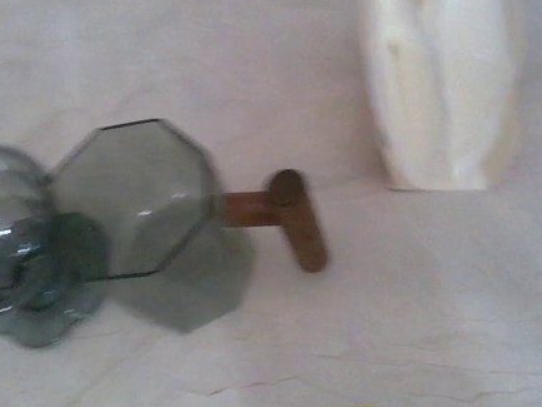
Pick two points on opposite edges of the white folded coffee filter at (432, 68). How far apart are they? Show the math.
Actual span ~ 7.1 cm
Endpoints: (366, 68), (517, 68)
Span in the image = 517 - 366 = 151 px
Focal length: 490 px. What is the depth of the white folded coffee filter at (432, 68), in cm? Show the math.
Distance from the camera = focal length * actual span / span in the image = 490 * 7.1 / 151 = 23.0 cm
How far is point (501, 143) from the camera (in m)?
0.27
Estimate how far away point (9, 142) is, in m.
0.38
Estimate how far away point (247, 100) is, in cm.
34.3
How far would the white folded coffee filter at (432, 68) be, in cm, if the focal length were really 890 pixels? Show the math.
Distance from the camera = focal length * actual span / span in the image = 890 * 7.1 / 151 = 41.8 cm
